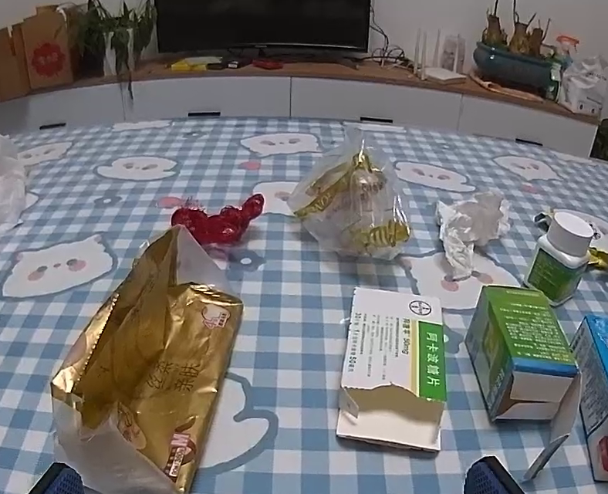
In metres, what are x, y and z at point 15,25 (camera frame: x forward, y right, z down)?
(1.284, -0.942, -0.812)

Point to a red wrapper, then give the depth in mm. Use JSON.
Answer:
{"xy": [217, 217], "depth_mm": 397}

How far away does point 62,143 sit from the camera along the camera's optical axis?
2.033 ft

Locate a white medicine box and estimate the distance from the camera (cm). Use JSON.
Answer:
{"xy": [395, 363], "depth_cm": 26.4}

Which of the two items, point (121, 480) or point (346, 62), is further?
point (346, 62)

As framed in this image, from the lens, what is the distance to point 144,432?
224mm

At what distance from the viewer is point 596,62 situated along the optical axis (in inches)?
55.90

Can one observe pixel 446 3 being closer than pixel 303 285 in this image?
No

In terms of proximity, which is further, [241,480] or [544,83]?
[544,83]

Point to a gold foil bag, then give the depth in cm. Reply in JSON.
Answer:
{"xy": [144, 363], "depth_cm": 25.6}

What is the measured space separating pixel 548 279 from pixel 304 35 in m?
1.433

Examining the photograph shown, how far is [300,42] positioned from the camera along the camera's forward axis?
1561 millimetres

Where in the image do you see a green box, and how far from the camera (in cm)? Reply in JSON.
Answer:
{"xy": [516, 349], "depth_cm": 24.1}

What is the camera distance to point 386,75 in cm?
151.5

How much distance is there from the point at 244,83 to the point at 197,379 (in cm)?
138.2

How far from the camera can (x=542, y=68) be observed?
4.941 ft

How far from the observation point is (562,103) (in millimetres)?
1545

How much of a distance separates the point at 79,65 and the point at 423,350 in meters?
1.618

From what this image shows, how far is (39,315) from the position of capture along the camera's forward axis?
316 mm

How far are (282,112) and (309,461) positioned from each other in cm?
144.0

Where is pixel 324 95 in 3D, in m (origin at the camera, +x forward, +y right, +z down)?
(1.517, 0.071, -0.504)
